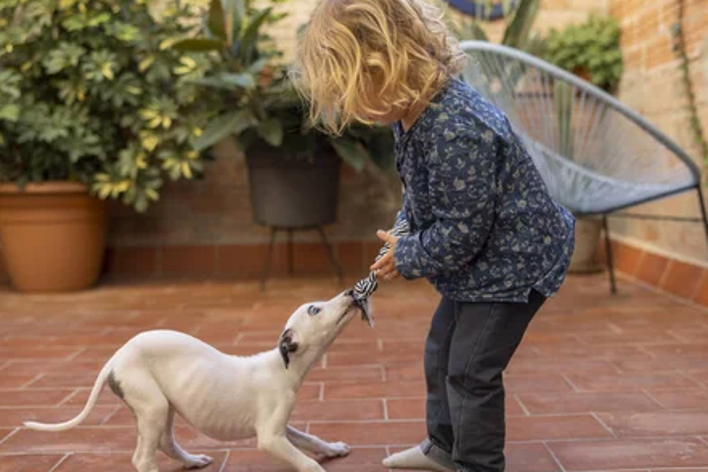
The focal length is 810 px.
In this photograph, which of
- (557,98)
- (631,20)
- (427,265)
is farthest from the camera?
(631,20)

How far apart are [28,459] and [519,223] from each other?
1175 mm

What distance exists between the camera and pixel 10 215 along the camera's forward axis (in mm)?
3906

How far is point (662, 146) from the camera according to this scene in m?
3.06

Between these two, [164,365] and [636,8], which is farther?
[636,8]

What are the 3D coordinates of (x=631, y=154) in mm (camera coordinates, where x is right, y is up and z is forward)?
(1101, 321, 3179)

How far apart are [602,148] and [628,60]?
1.15m

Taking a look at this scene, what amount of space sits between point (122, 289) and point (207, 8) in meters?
1.44

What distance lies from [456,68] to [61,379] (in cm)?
158

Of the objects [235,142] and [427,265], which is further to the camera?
[235,142]

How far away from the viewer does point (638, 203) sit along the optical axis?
116 inches

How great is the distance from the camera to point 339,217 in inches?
180

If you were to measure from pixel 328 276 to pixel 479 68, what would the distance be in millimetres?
1610

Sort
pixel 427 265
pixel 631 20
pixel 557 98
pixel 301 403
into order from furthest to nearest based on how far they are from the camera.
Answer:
pixel 631 20 > pixel 557 98 > pixel 301 403 > pixel 427 265

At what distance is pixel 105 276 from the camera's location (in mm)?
4404

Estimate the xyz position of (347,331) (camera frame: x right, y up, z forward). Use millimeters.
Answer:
(-24, -357, 3030)

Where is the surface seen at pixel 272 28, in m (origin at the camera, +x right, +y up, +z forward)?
(-0.45, 1.13, 4.38)

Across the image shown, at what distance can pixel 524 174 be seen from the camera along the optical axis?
4.81ft

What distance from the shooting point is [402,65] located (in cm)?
139

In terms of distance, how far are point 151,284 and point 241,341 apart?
1.43 metres

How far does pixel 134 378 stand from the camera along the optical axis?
152 cm

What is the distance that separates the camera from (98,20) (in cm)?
375
